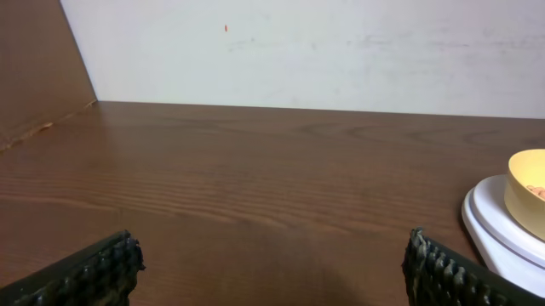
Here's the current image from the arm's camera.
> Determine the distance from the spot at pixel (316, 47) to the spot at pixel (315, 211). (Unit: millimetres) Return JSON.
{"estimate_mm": 350}
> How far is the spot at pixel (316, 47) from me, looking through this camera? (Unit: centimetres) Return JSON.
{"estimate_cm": 54.7}
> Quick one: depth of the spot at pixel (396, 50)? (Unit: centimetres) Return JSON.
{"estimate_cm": 52.8}
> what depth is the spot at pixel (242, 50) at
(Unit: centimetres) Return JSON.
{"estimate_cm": 57.4}
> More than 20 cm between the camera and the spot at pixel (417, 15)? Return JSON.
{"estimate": true}
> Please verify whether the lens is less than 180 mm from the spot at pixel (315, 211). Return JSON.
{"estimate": false}
